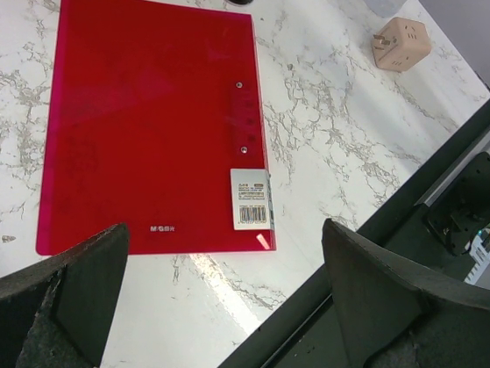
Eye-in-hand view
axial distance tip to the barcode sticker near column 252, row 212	5.6 in
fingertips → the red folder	10.8 in
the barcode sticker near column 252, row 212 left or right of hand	right
